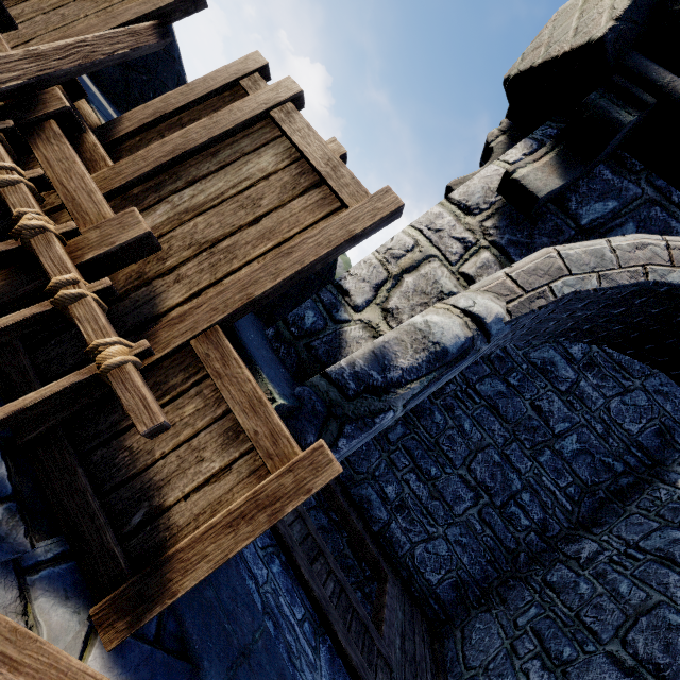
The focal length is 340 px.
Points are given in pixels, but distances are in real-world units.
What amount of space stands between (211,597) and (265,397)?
1.26 metres

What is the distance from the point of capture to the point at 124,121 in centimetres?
226

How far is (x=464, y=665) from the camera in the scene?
4281 mm

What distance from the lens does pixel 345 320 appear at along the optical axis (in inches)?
98.0

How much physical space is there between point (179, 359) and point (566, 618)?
508 cm

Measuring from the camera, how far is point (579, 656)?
3.39 meters

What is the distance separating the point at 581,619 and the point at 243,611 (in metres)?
3.93

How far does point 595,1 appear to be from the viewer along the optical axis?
2363mm

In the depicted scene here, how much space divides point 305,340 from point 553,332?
2098 mm

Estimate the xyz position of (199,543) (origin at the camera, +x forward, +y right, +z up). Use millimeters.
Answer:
(1409, -583, -843)

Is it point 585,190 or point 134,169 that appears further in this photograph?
point 585,190

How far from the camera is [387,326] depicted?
2.42m

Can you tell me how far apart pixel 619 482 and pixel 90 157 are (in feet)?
24.2

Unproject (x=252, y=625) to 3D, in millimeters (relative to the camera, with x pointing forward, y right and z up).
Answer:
(2033, -524, -1706)

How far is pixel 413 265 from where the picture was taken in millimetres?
2498

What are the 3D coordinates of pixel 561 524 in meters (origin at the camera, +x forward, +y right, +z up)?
(5.24, 3.42, -2.84)

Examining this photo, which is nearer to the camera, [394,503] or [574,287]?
[574,287]

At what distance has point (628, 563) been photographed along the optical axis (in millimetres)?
3998

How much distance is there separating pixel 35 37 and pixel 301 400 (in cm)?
334

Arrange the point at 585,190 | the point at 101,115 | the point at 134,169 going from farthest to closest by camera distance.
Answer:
the point at 101,115 > the point at 585,190 > the point at 134,169

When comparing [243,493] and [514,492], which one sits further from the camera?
[514,492]

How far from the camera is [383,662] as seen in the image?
320 centimetres

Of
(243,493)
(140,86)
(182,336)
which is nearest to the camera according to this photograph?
(243,493)
